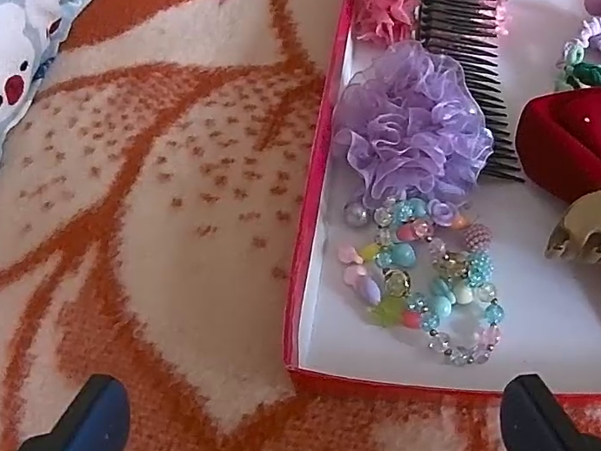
Operator: If this photo were mirrored side-to-side, on which side of centre would the purple scrunchie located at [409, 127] be: right or left?
(A) left
(B) right
Robot: A
Operator: The purple scrunchie sits toward which compass direction, east or west, if this photo was taken with the camera level and looking south?
(A) east
(B) west
Robot: B
